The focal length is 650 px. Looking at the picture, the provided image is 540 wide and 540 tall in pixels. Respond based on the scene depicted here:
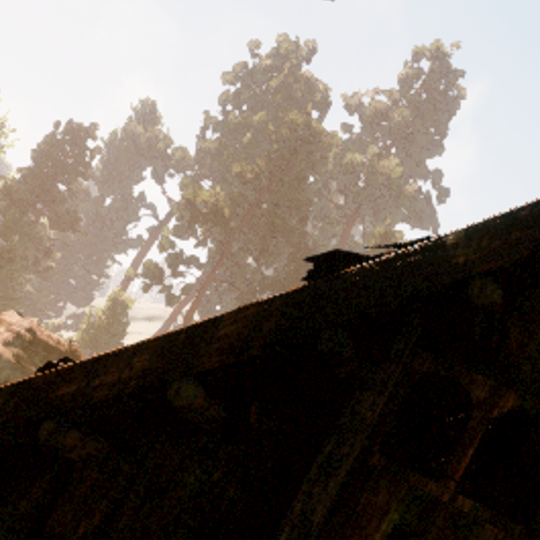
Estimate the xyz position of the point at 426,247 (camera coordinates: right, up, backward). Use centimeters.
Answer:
(102, 12, -420)

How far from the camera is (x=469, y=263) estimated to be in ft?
13.4

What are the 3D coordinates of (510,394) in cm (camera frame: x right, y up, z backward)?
(161, -83, -416)

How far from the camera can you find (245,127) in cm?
8478

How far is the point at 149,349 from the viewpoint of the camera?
14.3 ft

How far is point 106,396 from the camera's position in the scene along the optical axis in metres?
4.27

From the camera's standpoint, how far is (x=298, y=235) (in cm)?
6350

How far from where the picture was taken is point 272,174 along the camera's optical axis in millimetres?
69883

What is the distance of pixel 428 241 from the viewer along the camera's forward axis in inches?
166

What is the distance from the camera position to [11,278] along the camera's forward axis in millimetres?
64333

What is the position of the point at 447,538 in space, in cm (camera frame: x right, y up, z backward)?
(115, -174, -390)

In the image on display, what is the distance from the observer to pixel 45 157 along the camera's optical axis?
67982mm
